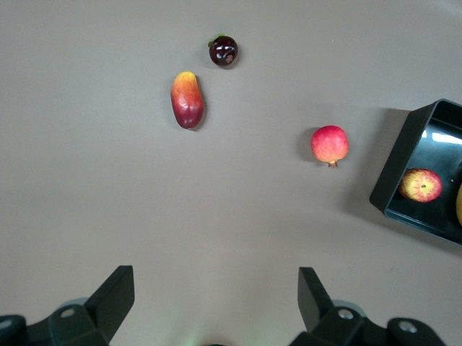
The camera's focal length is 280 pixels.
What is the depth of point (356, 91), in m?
0.610
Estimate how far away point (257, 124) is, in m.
0.637
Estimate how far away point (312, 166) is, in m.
0.639
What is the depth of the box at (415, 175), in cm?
62.2
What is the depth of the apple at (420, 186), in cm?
55.2
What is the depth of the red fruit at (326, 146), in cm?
55.2
